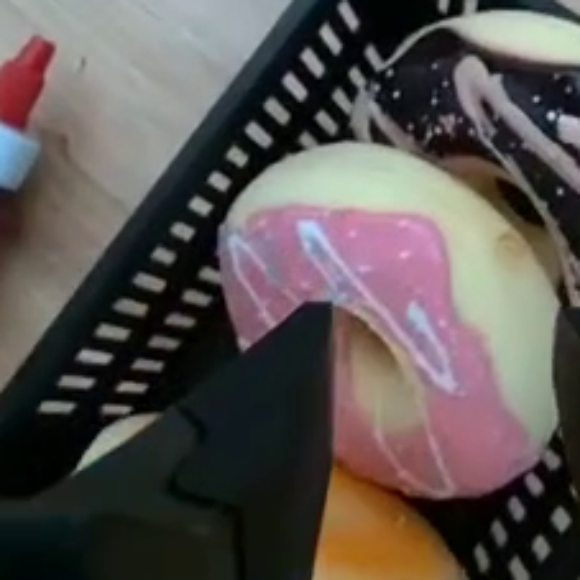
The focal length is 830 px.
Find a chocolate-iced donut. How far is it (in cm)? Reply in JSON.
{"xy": [507, 90], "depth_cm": 15.4}
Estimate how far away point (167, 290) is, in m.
0.191
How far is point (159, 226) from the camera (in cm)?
17.9
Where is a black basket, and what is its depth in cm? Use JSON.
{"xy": [139, 338], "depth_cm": 19.3}
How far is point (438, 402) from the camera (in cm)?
15.7
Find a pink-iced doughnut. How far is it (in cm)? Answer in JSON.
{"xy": [364, 233], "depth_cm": 15.2}
